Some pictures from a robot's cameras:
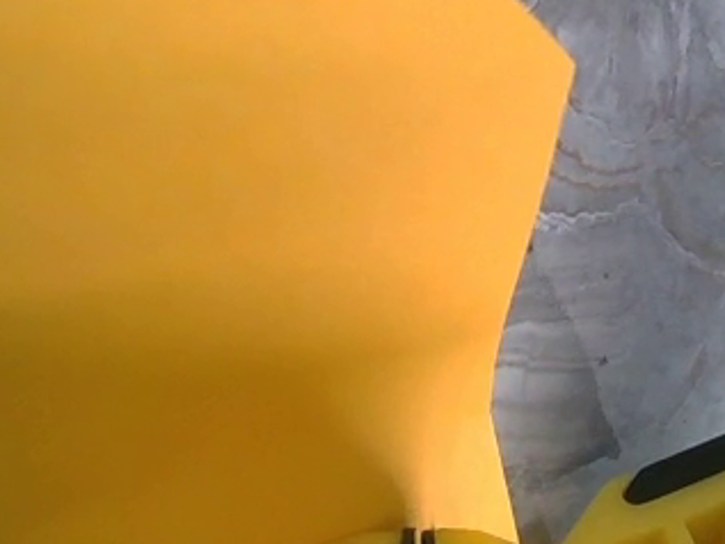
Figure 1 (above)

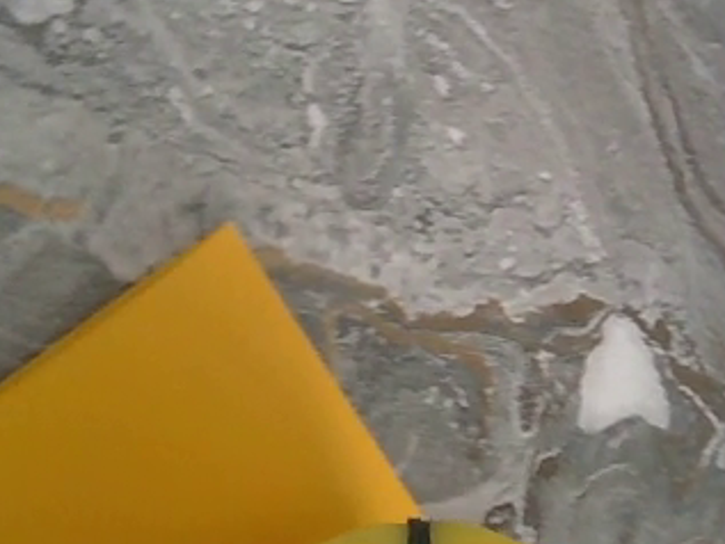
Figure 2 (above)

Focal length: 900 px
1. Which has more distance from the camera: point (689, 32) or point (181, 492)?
Point (689, 32)
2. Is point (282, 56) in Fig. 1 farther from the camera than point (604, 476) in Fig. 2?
Nope
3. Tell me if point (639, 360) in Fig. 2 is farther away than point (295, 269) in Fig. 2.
Yep
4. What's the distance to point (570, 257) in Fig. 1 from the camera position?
~5.3 inches
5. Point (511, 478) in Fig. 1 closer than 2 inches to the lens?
Nope
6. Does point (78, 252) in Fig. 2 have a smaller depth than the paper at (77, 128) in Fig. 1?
Nope
